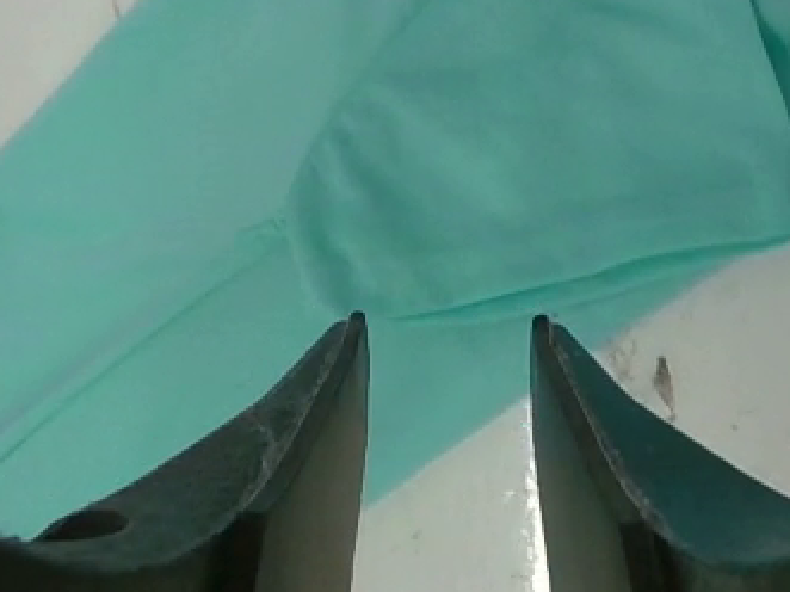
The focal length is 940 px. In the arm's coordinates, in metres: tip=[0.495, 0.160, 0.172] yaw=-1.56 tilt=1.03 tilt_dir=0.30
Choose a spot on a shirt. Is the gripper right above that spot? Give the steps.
Shirt: at (488, 94)
Going straight down, the gripper lands at: (660, 327)
Error right in the picture ≈ -0.052 m
Error up in the picture ≈ 0.077 m
Picture right, in the arm's axes = (cos(yaw), sin(yaw)) = (cos(-1.56), sin(-1.56)) = (0.011, -1.000)
Picture up, in the arm's axes = (-sin(yaw), cos(yaw)) = (1.000, 0.011)
Move = error right × picture right + error up × picture up = -0.052 × (0.011, -1.000) + 0.077 × (1.000, 0.011) = (0.076, 0.053) m
Target = tip + move = (0.495, 0.160) + (0.076, 0.053) = (0.571, 0.213) m
Length of the move = √(0.076² + 0.053²) = 0.093 m
Lined up (within 0.02 m)? 0.093 ≥ 0.02, so no
